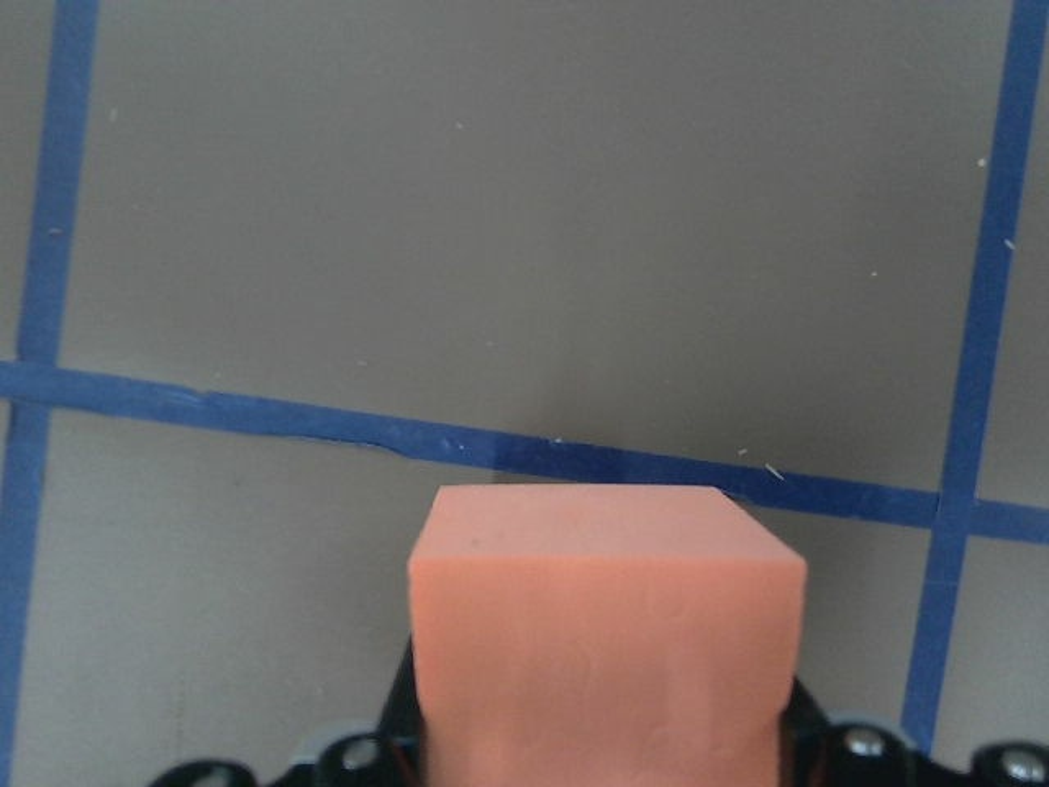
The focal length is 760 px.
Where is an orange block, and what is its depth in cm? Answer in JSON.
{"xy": [607, 632], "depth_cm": 12.0}
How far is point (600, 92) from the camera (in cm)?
18.8
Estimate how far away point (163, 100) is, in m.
0.18
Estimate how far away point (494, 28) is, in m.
0.19
